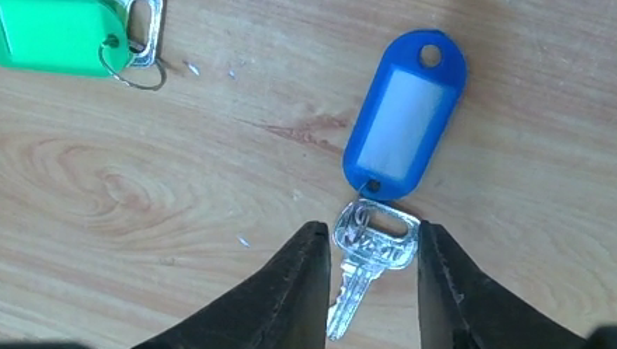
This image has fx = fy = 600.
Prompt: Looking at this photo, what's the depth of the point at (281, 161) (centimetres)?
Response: Looks like 17.3 cm.

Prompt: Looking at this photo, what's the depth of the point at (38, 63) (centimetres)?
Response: Looks like 17.1 cm.

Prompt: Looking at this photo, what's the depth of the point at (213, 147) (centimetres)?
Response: Looks like 17.6 cm.

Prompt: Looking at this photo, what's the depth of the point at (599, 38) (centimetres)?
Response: Looks like 13.9 cm.

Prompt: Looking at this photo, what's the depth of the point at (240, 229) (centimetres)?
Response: Looks like 18.6 cm.

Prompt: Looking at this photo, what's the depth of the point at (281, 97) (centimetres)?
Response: Looks like 16.5 cm.

